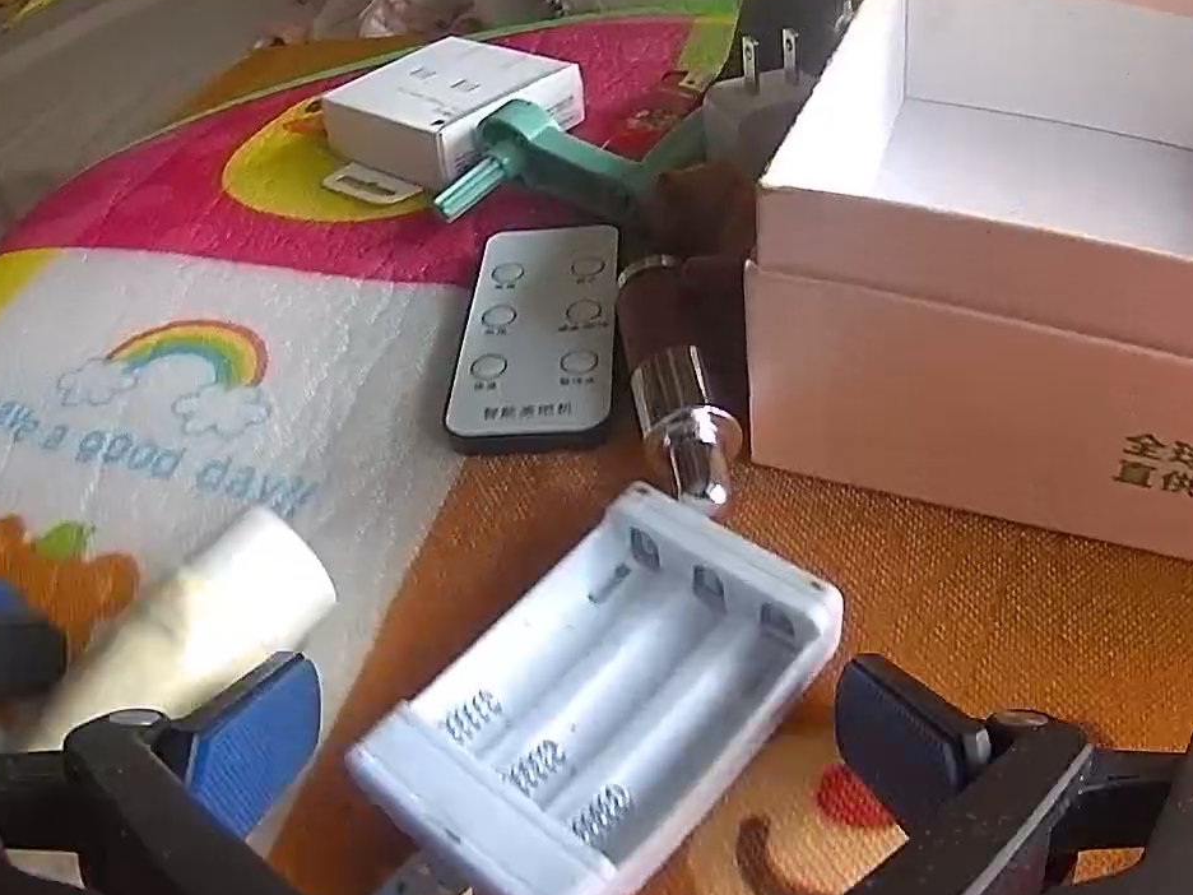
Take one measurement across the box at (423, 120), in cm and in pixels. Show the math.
True size ≈ 8.2 cm
Opposite edges: (347, 155), (557, 60)
Apparent size = √((557 - 347)² + (155 - 60)²) = 230 px
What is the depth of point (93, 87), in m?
0.72
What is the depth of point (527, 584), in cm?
18.9
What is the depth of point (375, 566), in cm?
19.8
